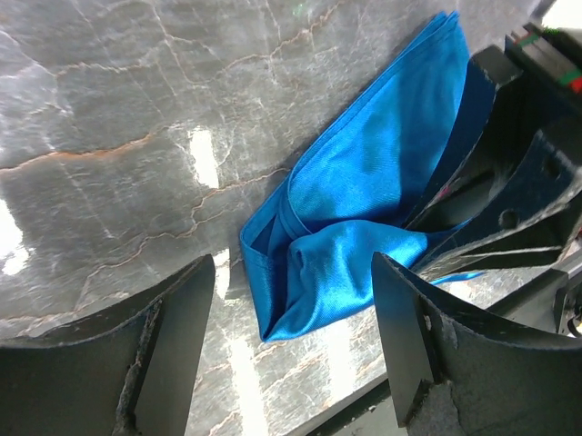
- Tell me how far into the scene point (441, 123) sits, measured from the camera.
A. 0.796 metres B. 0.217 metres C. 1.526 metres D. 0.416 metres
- B
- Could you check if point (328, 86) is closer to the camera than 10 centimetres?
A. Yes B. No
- B
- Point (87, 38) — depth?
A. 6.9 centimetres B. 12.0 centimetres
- B
